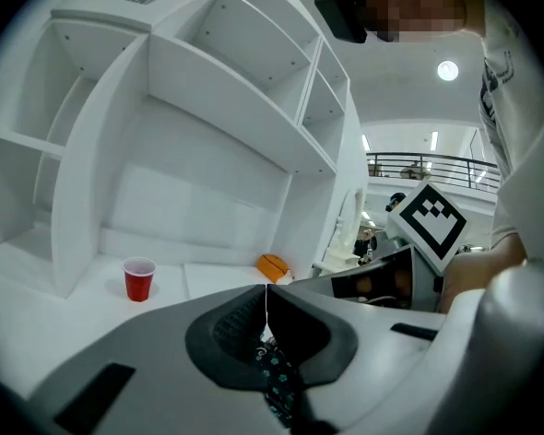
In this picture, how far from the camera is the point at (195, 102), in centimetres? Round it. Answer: 31 cm
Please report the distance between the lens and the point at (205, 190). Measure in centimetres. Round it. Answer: 47 cm
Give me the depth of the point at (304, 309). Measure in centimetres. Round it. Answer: 7 cm
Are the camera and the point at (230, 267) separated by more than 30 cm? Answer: yep
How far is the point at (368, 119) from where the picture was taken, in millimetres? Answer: 3530 mm
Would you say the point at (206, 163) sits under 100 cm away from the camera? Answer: yep
